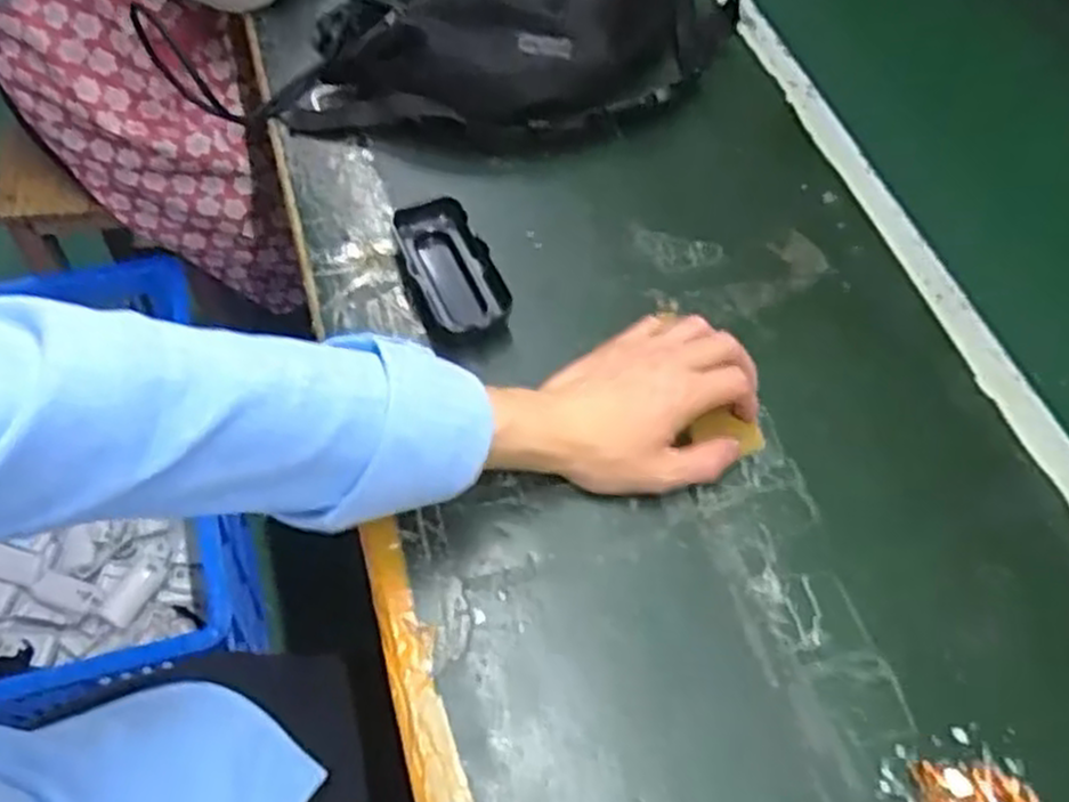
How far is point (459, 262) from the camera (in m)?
0.568
